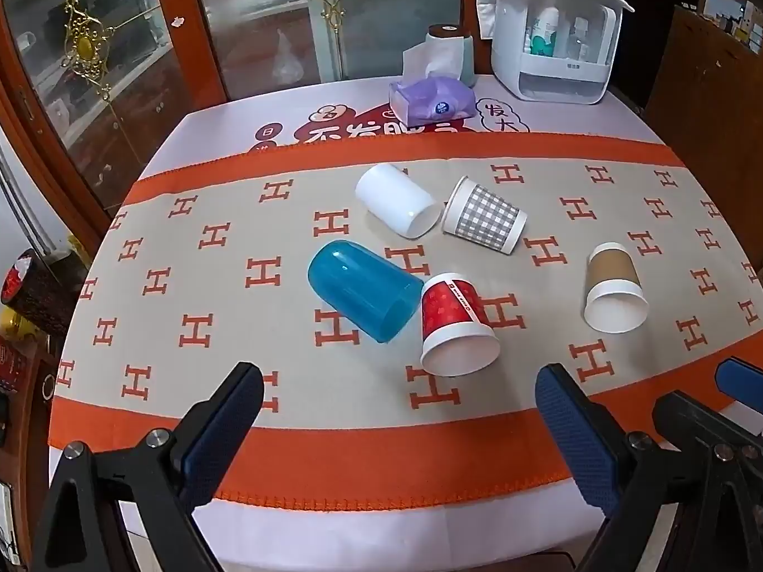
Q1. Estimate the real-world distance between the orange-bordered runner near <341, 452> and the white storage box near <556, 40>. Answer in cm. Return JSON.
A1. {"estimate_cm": 76.2}

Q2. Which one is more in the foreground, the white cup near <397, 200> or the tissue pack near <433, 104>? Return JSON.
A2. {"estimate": "white cup"}

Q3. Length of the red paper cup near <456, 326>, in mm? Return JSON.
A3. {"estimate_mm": 92}

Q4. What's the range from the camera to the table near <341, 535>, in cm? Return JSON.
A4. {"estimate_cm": 22.4}

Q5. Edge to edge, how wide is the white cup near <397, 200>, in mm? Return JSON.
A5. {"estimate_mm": 58}

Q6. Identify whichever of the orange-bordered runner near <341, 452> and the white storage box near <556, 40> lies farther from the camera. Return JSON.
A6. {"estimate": "white storage box"}

